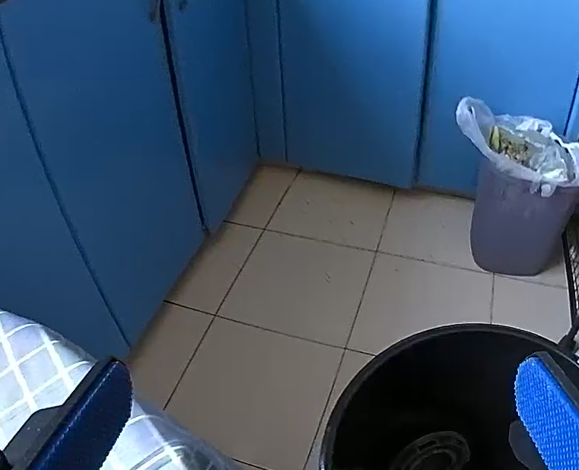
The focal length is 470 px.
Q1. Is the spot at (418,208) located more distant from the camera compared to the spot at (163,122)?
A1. Yes

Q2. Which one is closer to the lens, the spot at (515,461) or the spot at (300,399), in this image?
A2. The spot at (515,461)

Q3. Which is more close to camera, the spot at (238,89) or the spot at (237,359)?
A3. The spot at (237,359)

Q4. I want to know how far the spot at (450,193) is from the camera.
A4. About 130.6 cm

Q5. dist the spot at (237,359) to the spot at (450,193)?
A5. About 77.4 cm

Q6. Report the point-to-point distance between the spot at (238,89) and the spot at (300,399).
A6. About 76.1 cm

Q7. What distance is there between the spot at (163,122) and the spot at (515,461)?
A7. About 81.9 cm

